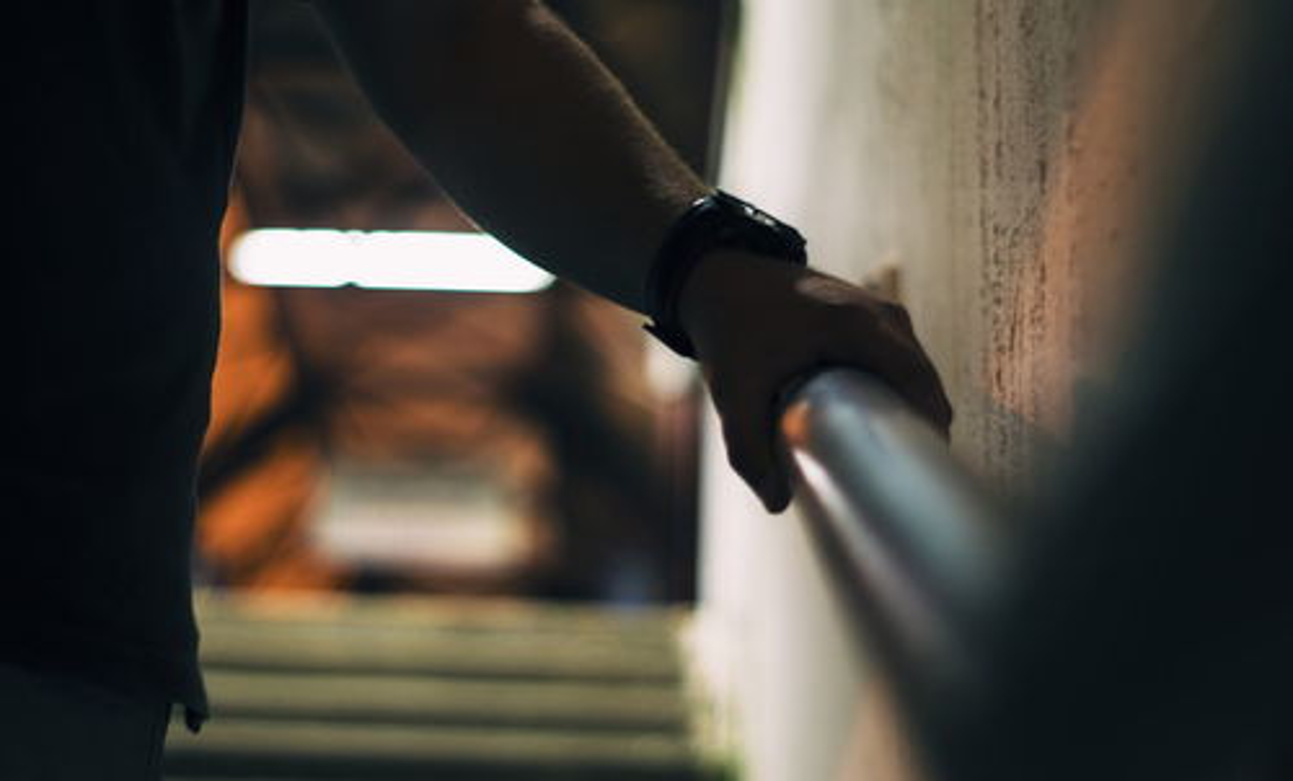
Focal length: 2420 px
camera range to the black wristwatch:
1.017 m
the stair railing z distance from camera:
0.832 m
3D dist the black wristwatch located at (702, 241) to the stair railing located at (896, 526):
0.223 m
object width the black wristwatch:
0.054 m
